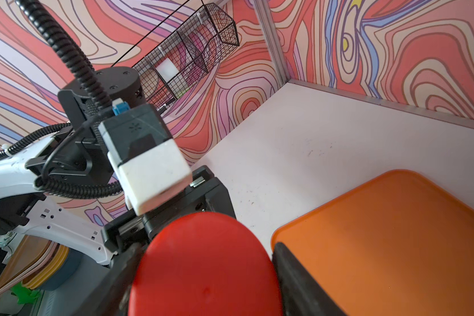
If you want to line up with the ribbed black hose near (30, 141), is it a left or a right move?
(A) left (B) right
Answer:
(A)
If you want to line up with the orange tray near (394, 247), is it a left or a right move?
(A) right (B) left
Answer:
(A)
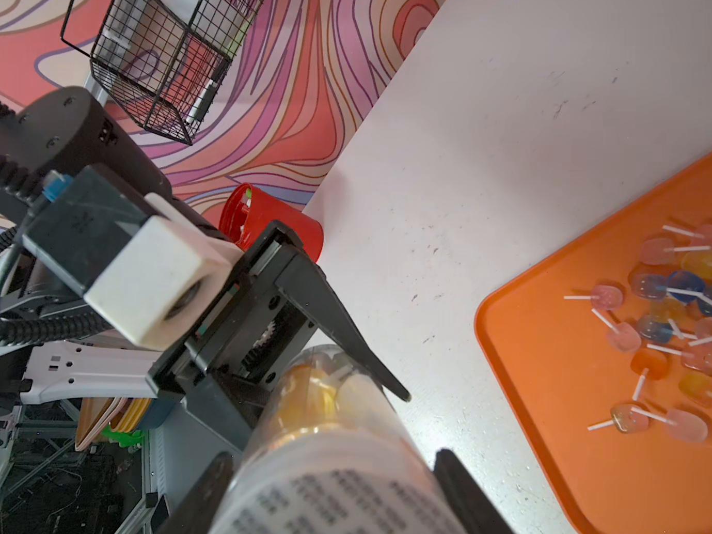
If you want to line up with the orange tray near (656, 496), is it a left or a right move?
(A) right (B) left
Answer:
(A)
